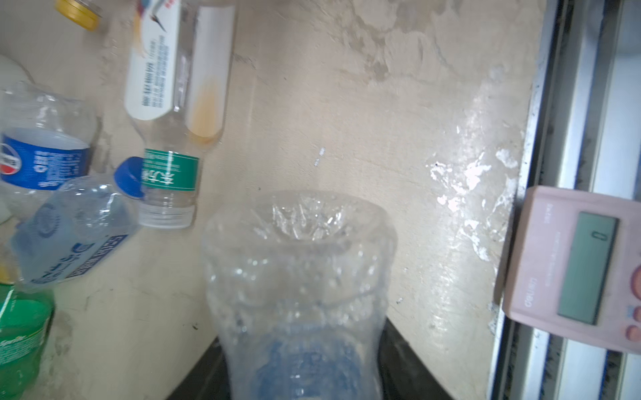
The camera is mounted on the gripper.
How much distance separates the camera from the point at (170, 32)? Reply in plain English.
Roughly 157 millimeters from the viewpoint.

How much distance separates the camera from the point at (78, 377)? Reply in plain English.
Roughly 254 millimeters from the viewpoint.

How much distance separates the camera from the point at (170, 38)? Reply in plain English.
Roughly 157 millimeters from the viewpoint.

How much distance separates the camera from the point at (41, 182)? Reply in plain English.
Roughly 215 millimeters from the viewpoint.

How much distance separates the camera from the point at (178, 139)? Reply in plain English.
Roughly 228 millimeters from the viewpoint.

How much distance separates the camera from the point at (409, 285)? Reply in plain English.
Roughly 171 millimeters from the viewpoint.

Work out how far the point at (524, 373) is from the camera's viewpoint. Reply in plain English.
I'd estimate 152 millimeters.

How far apart, point to point, are the point at (178, 139) and the point at (409, 285)? Reply in plain English.
Looks like 247 millimeters.

